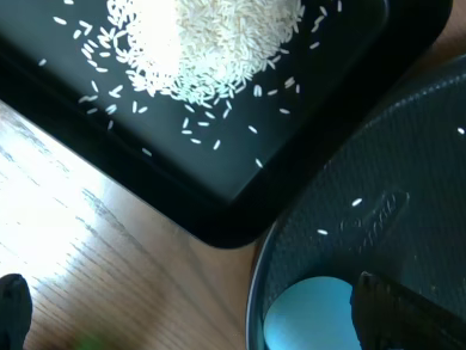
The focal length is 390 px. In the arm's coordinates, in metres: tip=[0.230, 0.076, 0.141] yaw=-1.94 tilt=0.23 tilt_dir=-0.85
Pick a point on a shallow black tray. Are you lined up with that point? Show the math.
Shallow black tray: pixel (222, 197)
Spot straight below the gripper: (164, 150)
Offset right in the image ≈ 0.037 m
Offset up in the image ≈ -0.033 m
Image right, in the arm's axes = (cos(yaw), sin(yaw)) = (cos(-1.94), sin(-1.94)) = (-0.361, -0.933)
Image up, in the arm's axes = (-sin(yaw), cos(yaw)) = (0.933, -0.361)
Move = offset right · image right + offset up · image up = 0.037 · (-0.361, -0.933) + (-0.033) · (0.933, -0.361) = (-0.044, -0.023) m
Target = tip + move = (0.230, 0.076) + (-0.044, -0.023) = (0.186, 0.053) m
Length of the move = √((-0.044)² + (-0.023)²) = 0.050 m
Lined up (within 0.02 m)? 0.050 ≥ 0.02, so no
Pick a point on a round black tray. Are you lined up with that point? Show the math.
Round black tray: pixel (454, 166)
Spot straight below the gripper: (164, 150)
Offset right in the image ≈ 0.195 m
Offset up in the image ≈ -0.014 m
Image right, in the arm's axes = (cos(yaw), sin(yaw)) = (cos(-1.94), sin(-1.94)) = (-0.361, -0.933)
Image up, in the arm's axes = (-sin(yaw), cos(yaw)) = (0.933, -0.361)
Move = offset right · image right + offset up · image up = 0.195 · (-0.361, -0.933) + (-0.014) · (0.933, -0.361) = (-0.083, -0.177) m
Target = tip + move = (0.230, 0.076) + (-0.083, -0.177) = (0.147, -0.101) m
Length of the move = √((-0.083)² + (-0.177)²) = 0.195 m
Lined up (within 0.02 m)? 0.195 ≥ 0.02, so no
